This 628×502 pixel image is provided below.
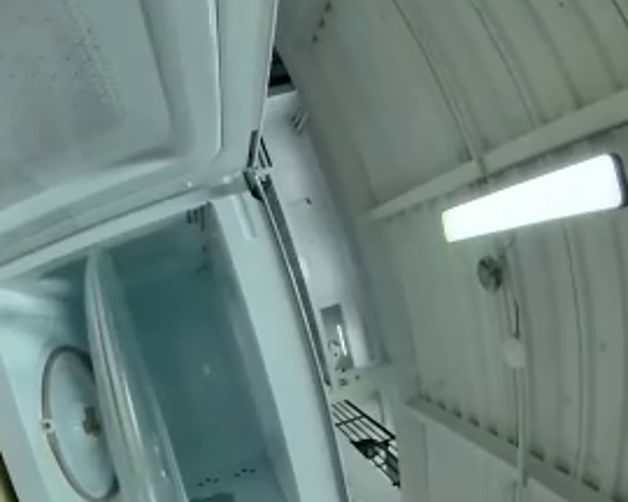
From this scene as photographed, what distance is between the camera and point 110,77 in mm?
125

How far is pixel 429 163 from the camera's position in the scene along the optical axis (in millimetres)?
2863

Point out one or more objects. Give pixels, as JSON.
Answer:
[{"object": "turntable plate", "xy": [133, 431]}]

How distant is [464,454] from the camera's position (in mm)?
3027

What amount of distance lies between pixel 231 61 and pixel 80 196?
0.357ft

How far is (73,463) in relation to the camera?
0.214m

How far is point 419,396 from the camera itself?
3666 mm

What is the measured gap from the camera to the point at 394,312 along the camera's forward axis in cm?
367.1

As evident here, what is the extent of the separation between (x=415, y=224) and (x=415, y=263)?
1.212ft

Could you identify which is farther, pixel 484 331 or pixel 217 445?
pixel 484 331

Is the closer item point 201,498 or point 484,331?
point 201,498

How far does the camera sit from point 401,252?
356.0 centimetres

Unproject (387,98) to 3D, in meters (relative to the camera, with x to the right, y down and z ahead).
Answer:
(0.632, -1.224, 3.041)

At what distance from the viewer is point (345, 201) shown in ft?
12.085

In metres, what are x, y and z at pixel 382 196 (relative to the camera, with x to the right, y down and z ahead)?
(0.644, -0.512, 3.576)

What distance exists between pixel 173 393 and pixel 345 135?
3.596 m

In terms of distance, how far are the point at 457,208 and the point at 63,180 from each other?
233.3 cm

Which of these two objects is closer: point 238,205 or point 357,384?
point 238,205
